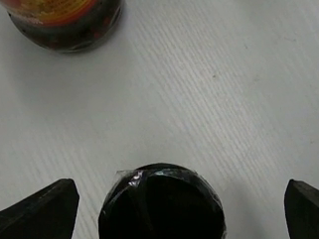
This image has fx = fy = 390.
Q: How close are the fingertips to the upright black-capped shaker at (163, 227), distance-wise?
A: approx. 1.2 in
